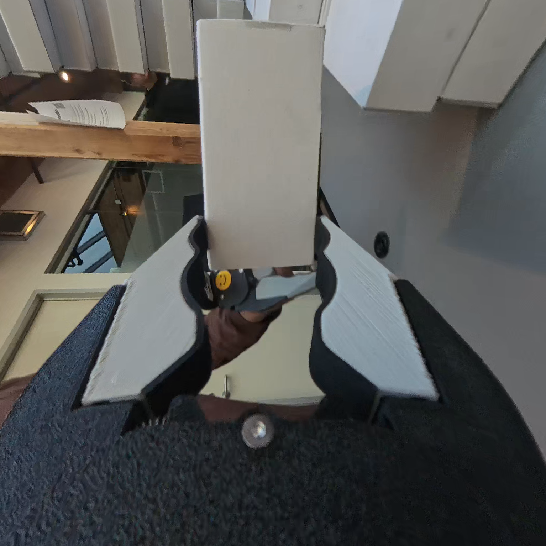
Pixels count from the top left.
Operator: Any idea how far the surface at 218,72 is from the closed white box at 259,142? Use a full sentence.
Robot: Between the surface at 218,72 and the closed white box at 259,142, the distance is 0.030 m.
Operator: I'm checking: the closed white box at 259,142 further than 0.08 m from the camera?
Robot: yes
Operator: i need the depth for the surface at 318,521
Use a full sentence.
Robot: The z-distance from the camera to the surface at 318,521 is 0.046 m.
Operator: The surface at 259,159 — depth? Use a full sentence.
Robot: From the viewpoint of this photo, the surface at 259,159 is 0.118 m away.
Operator: whats closer to the camera the surface at 313,386 or the surface at 169,184
Use a full sentence.
Robot: The surface at 313,386 and the surface at 169,184 differ in depth, and the closer of them is the surface at 313,386.
Operator: How long would a straight line from the surface at 369,219 to the surface at 313,386 be? Use a full sentence.
Robot: The distance of the surface at 369,219 from the surface at 313,386 is about 1.953 m.
Operator: Depth to the surface at 160,210, please. Use a full sentence.
Robot: Along the camera's viewing axis, the surface at 160,210 is 3.237 m out.
